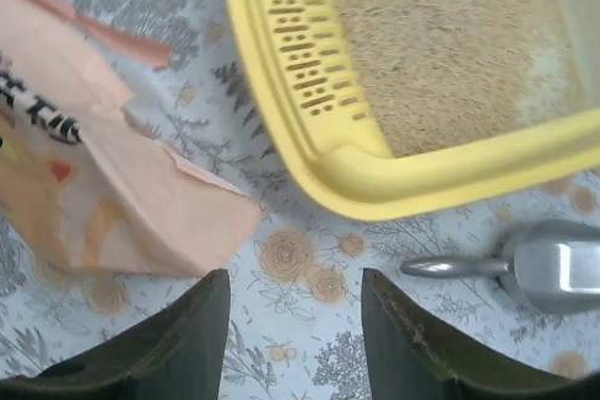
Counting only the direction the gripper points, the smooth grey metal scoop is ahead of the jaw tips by 16.0 cm.
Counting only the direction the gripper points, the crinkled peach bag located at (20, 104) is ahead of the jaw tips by 9.2 cm.
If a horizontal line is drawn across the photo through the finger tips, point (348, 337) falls below it.
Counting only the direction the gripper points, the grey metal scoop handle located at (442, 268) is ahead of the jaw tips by 12.6 cm.
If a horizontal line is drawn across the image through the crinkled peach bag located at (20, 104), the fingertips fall below it.
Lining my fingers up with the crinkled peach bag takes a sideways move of 12.2 cm to the left.
